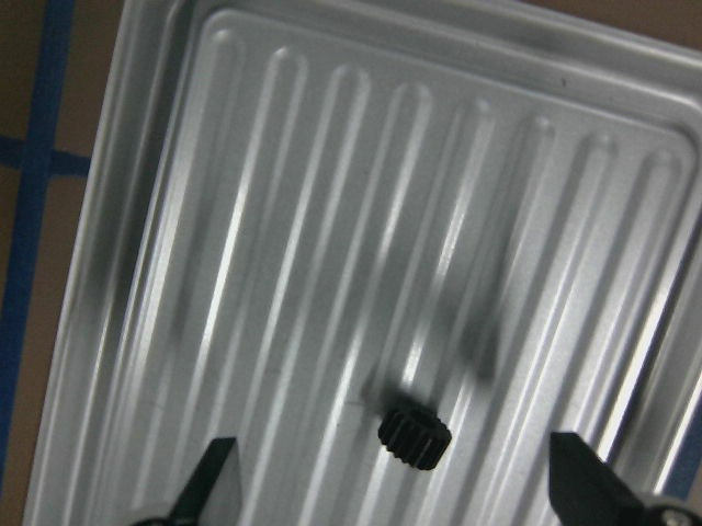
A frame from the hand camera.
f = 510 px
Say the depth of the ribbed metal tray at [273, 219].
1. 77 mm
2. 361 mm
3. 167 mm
3. 167 mm
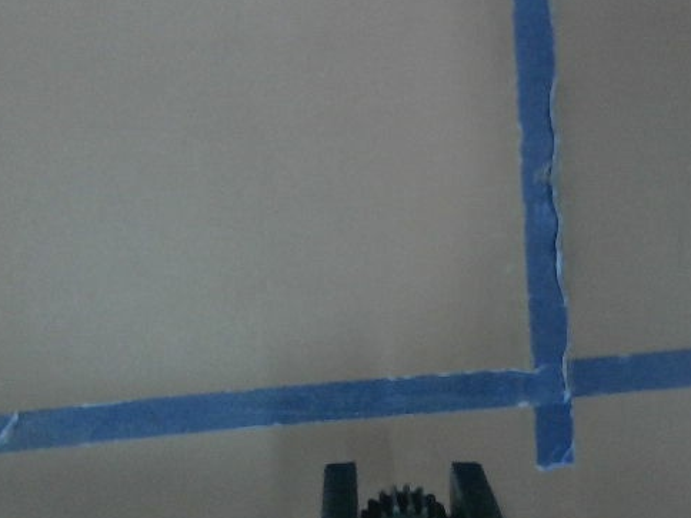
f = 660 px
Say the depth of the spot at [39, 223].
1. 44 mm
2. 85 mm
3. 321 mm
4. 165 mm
4. 165 mm
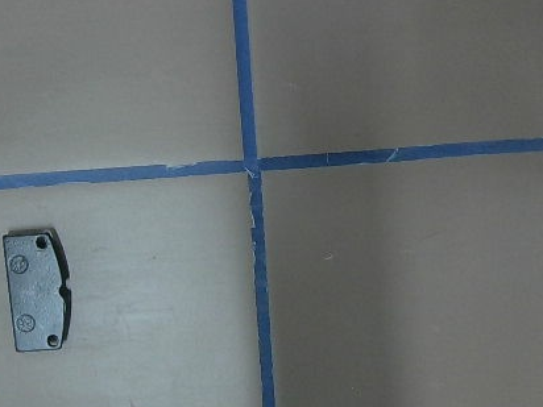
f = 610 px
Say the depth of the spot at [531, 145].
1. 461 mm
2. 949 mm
1. 461 mm
